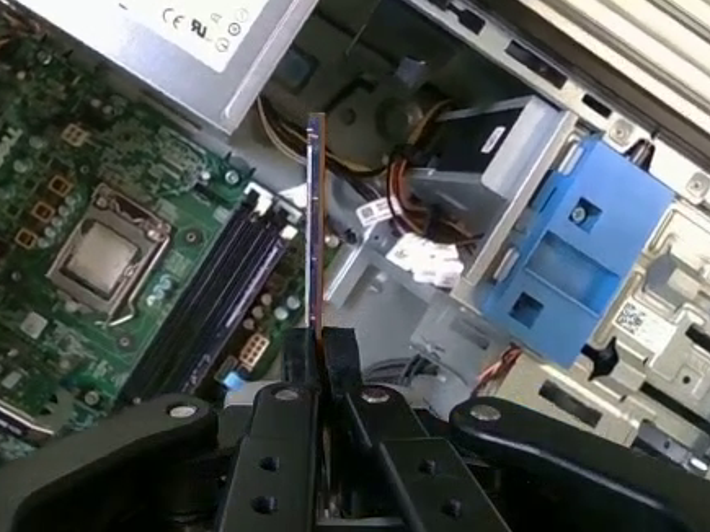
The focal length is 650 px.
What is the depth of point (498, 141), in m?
0.259
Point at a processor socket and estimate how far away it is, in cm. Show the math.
Pixel: (108, 255)
Endpoints: (82, 302), (138, 205)
Size in pixels = √((138 - 82)² + (302 - 205)²) = 112 px
True size ≈ 6.7 cm
Distance = focal length × true size / size in pixels = 650 × 6.7 / 112 = 38.9 cm
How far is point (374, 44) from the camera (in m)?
0.403
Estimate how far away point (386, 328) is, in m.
0.417
